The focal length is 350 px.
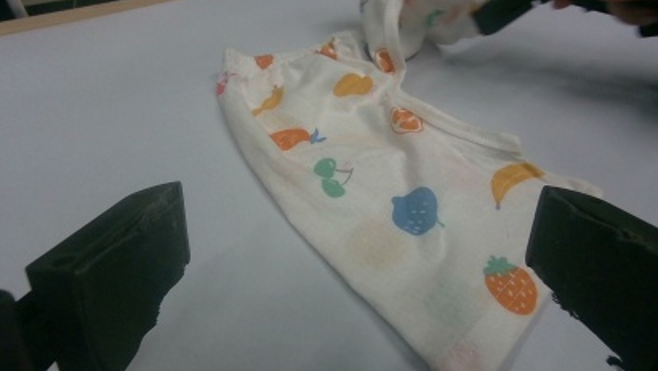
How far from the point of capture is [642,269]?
0.204 ft

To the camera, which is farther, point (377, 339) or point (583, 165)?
point (583, 165)

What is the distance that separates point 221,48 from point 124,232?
11.52 inches

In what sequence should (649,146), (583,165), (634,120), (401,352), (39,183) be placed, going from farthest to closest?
(634,120) → (649,146) → (583,165) → (39,183) → (401,352)

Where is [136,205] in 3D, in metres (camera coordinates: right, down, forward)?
(-0.041, 0.004, 0.073)

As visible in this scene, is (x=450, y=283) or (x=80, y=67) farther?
(x=80, y=67)

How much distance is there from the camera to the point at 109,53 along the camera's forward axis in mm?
299

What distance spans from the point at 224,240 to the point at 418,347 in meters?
0.102

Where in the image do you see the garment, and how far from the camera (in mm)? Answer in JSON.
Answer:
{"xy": [386, 191], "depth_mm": 204}

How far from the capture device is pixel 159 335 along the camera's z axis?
0.140 m

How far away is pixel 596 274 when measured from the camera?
70 millimetres

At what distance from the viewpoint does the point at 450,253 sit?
177 mm

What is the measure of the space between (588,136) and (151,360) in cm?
31.0

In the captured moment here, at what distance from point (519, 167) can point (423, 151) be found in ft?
0.206

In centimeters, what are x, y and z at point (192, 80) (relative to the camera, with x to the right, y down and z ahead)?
(-10.9, -8.4, 27.6)

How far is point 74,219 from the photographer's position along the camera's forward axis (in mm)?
175

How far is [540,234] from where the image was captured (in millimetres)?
83

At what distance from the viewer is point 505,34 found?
389 millimetres
